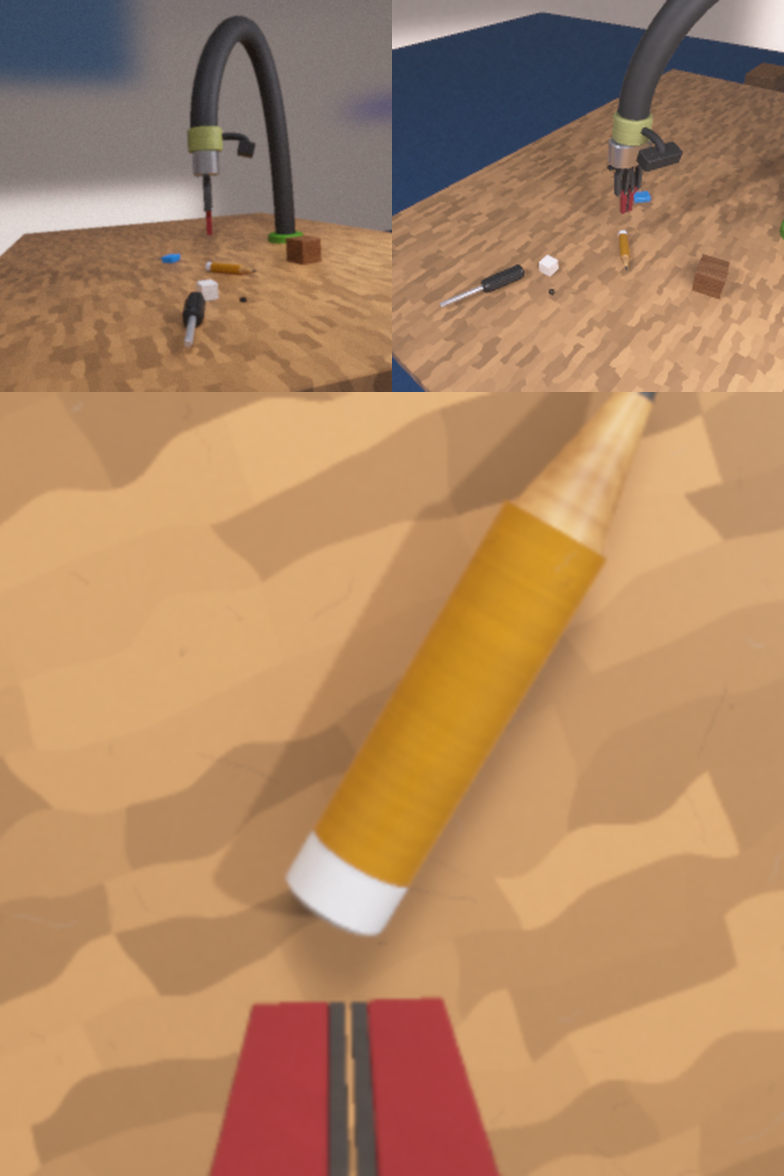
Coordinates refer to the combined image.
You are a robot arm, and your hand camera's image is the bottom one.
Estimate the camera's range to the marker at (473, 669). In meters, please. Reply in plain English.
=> The marker at (473, 669) has a depth from the camera of 0.197 meters.
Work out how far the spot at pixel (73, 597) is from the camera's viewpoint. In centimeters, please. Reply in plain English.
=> The spot at pixel (73, 597) has a depth from the camera of 20.7 centimeters.
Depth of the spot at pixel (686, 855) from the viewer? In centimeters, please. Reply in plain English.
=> From the lens, the spot at pixel (686, 855) is about 22.8 centimeters away.
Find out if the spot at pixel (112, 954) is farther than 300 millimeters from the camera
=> No.
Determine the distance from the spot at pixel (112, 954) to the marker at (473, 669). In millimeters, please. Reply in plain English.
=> As the crow flies, the spot at pixel (112, 954) to the marker at (473, 669) is 83 millimeters.
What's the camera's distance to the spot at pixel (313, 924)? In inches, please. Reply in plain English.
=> Along the camera's viewing axis, the spot at pixel (313, 924) is 8.9 inches out.
